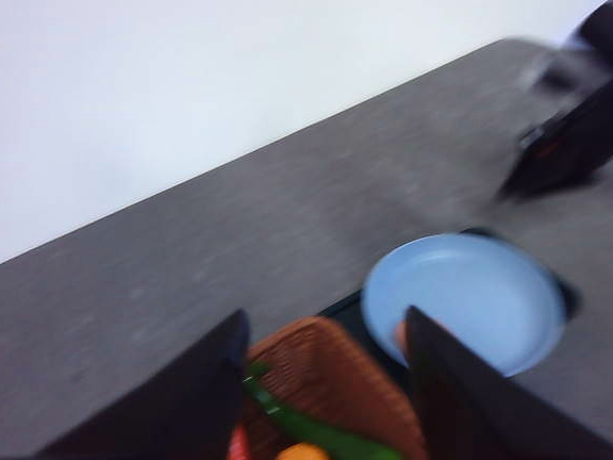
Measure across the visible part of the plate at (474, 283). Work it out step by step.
True size ≈ 22.3 cm
Edge pixels: (363, 291), (564, 312)
Apparent size = √((564 - 363)² + (312 - 291)²) = 202 px
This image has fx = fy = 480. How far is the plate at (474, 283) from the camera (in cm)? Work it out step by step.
Depth = focal length × true size / apparent size = 480 × 22.3 / 202 = 53.0 cm
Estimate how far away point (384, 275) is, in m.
0.595
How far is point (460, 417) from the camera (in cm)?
8.4
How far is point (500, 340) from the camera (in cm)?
51.5
